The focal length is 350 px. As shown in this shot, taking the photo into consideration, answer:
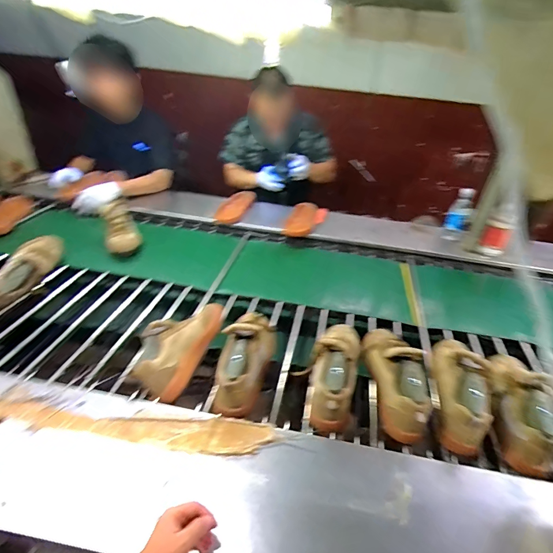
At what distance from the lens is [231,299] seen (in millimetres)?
1074

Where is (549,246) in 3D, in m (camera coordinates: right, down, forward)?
(1.139, -0.125, 1.408)

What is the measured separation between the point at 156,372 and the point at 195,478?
25.2cm

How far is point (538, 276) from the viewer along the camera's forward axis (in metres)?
1.244

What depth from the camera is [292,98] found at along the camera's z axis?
130.6cm

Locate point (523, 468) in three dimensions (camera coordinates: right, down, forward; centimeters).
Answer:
(46.9, 36.3, 65.4)

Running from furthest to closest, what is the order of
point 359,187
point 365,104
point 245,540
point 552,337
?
point 359,187
point 365,104
point 552,337
point 245,540

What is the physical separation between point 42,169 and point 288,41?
53.05 inches

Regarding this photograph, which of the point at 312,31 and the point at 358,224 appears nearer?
the point at 312,31

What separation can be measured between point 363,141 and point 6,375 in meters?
2.078

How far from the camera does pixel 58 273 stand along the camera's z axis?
45.36 inches

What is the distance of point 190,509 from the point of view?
0.512 m

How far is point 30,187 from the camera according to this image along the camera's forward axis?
1674mm

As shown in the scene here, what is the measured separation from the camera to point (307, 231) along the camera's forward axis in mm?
1326

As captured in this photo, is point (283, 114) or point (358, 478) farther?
point (283, 114)

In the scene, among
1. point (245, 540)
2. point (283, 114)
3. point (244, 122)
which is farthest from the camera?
point (244, 122)

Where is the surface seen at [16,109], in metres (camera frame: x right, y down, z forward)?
(-0.909, -0.586, 1.261)

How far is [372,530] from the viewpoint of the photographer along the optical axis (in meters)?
0.558

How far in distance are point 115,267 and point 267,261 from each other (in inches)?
19.94

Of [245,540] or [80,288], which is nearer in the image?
[245,540]

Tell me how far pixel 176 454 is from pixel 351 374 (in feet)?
1.214

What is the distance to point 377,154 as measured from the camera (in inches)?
88.07

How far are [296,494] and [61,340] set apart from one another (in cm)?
72.0
